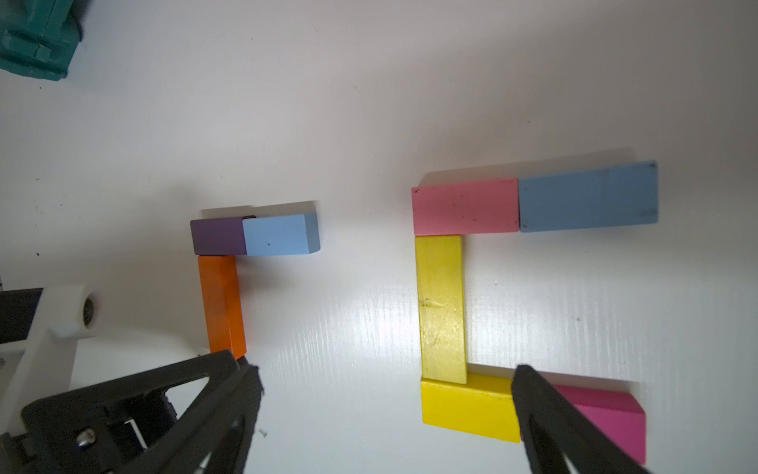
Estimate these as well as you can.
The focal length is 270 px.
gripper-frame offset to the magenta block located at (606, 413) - Right: 124 mm, down: 60 mm, forward: 28 mm.
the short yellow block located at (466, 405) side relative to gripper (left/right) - Right.
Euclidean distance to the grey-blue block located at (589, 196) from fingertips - 133 mm.
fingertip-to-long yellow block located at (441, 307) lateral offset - Right: 37 mm.
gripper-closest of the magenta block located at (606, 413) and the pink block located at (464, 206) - The pink block.
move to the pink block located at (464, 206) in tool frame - Right: 48 mm, up: 32 mm, forward: 85 mm.
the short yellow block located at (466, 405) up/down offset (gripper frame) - Down: 79 mm.
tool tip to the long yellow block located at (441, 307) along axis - 69 mm.
